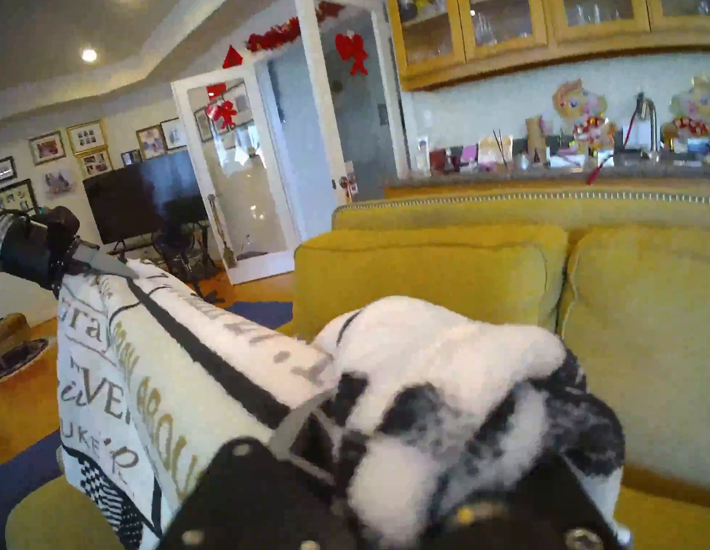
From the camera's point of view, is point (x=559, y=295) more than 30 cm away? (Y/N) Y
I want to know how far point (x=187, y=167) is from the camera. About 408 cm
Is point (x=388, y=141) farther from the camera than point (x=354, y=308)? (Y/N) Y
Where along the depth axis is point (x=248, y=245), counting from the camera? About 376 cm
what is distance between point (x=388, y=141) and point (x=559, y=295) About 215 cm
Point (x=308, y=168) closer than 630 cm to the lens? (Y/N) Y
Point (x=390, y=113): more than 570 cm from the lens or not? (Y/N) N
